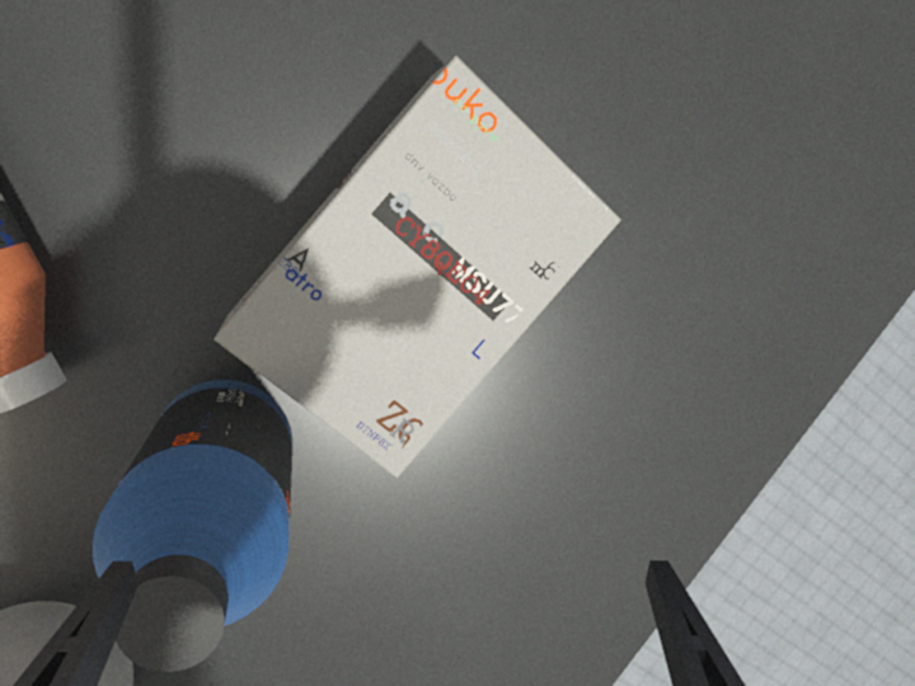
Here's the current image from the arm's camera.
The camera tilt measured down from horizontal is 74 deg.
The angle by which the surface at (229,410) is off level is 90 deg.
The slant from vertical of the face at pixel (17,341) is 41 deg.
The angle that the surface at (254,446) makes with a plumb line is 0 deg.
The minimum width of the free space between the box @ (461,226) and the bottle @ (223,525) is 0.019 m.
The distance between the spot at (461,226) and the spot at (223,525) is 0.144 m.
